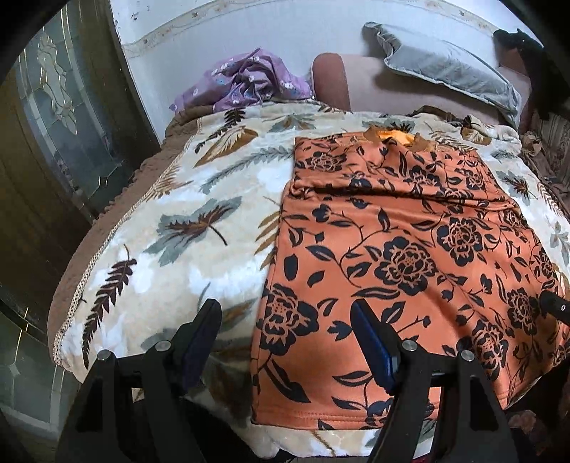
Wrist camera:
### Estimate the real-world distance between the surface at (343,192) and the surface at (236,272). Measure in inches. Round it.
From the surface at (343,192) to the surface at (236,272) it is 7 inches.

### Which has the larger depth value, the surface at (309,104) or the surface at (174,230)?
Between the surface at (309,104) and the surface at (174,230), the more distant from the lens is the surface at (309,104).

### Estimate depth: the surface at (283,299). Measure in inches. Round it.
Relative to the camera, the surface at (283,299) sits at a depth of 8 inches.

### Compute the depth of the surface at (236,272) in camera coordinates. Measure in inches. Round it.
From the viewpoint of this photo, the surface at (236,272) is 10 inches away.

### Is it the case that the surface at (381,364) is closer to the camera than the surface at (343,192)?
yes

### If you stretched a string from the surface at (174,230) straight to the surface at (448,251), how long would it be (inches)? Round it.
The distance separating the surface at (174,230) and the surface at (448,251) is roughly 15 inches.

